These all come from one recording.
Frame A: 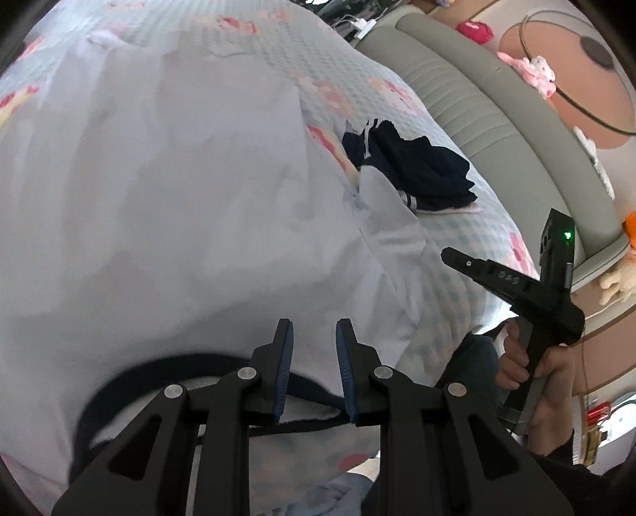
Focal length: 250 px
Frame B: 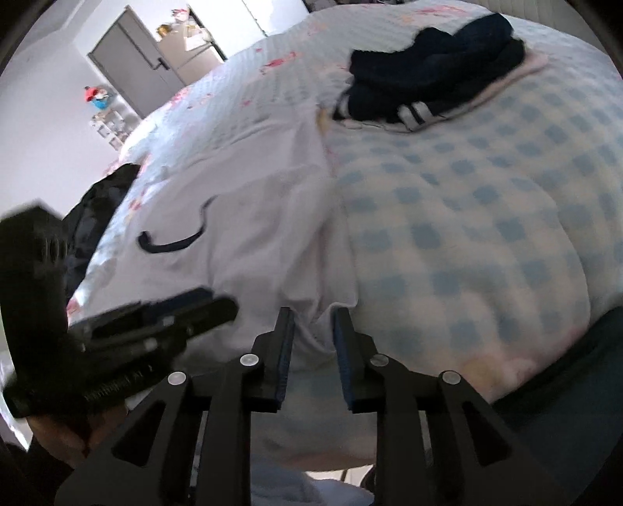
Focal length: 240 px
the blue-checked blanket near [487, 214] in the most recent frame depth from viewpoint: 11.6 cm
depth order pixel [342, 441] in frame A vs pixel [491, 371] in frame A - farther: pixel [491, 371] in frame A
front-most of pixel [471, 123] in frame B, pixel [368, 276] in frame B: pixel [368, 276] in frame B
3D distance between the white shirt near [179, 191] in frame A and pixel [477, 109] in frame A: 95.5 cm
